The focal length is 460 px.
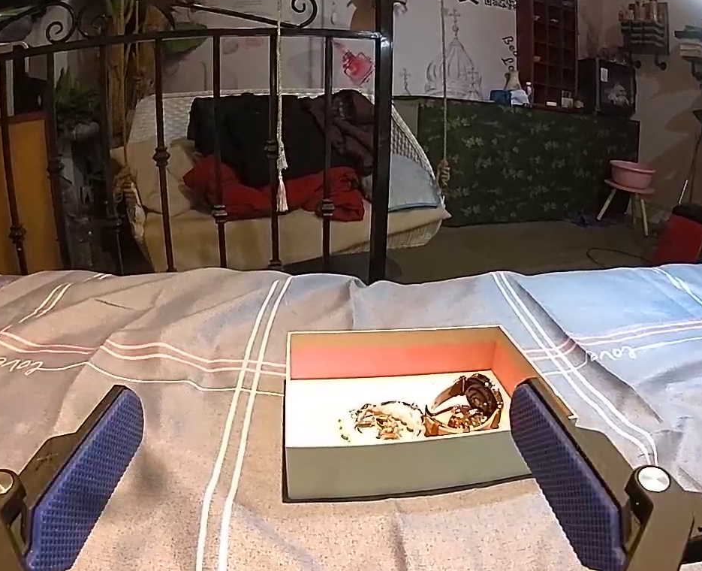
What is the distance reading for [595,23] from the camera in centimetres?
279.1

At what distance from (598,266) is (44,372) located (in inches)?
89.51

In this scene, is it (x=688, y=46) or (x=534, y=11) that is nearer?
(x=688, y=46)

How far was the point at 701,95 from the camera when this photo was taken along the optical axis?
2.198 meters

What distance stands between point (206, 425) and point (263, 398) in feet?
0.194

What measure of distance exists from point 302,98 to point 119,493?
1.691 m

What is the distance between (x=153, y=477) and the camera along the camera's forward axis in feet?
0.876

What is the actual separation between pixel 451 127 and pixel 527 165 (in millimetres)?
577

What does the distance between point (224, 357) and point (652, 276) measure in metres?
0.634

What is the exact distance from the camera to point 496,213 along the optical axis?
2646mm

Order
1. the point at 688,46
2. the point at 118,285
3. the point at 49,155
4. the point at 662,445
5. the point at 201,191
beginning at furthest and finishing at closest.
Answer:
the point at 688,46, the point at 201,191, the point at 49,155, the point at 118,285, the point at 662,445

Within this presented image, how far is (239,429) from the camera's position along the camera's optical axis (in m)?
0.337

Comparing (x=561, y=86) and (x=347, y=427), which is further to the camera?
(x=561, y=86)

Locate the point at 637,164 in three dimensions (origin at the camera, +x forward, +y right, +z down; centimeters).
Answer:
(270.3, 202.0, -80.0)

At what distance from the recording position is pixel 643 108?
277.6 centimetres

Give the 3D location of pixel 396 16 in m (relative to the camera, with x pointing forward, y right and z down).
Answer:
(2.462, 0.293, -1.621)

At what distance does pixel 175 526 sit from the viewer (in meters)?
0.233

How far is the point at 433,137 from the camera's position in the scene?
2.402 meters

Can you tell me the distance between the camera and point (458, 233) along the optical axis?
8.167 feet

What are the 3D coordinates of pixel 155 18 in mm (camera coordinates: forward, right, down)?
(1694, -878, -1196)

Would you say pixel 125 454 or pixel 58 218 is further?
pixel 58 218

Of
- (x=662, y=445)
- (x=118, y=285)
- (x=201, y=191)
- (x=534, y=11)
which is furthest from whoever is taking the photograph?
(x=534, y=11)

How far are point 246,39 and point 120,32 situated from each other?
768 mm
